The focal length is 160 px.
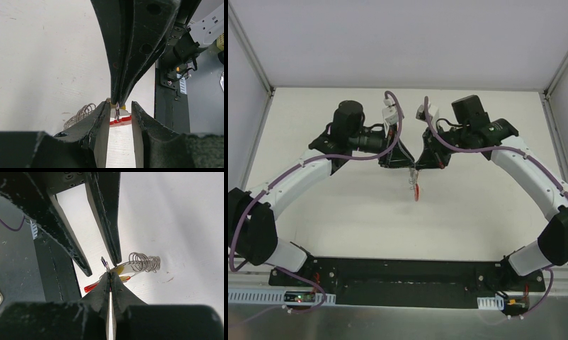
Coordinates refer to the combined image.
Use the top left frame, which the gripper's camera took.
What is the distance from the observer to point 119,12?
0.096 meters

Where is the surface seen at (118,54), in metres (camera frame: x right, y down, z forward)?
(0.005, -0.023, 0.123)

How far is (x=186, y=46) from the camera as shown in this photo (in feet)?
1.403

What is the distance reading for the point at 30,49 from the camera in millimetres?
381

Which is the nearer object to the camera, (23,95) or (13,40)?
(23,95)

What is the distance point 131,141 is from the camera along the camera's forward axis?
0.381 metres

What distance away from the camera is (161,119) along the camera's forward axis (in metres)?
0.442

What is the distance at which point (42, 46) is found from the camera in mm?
395

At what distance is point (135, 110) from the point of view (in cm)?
11.4

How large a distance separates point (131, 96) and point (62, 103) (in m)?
0.180

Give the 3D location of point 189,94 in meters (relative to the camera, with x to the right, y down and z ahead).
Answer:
(0.270, 0.038, 0.528)

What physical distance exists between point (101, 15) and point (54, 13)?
0.403m

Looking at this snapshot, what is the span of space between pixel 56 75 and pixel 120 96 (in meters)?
0.267

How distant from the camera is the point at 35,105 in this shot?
0.336m

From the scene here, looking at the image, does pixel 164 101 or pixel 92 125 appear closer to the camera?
pixel 92 125

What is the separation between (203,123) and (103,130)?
1.700ft

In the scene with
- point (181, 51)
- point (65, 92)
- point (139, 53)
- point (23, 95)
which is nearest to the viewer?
point (139, 53)
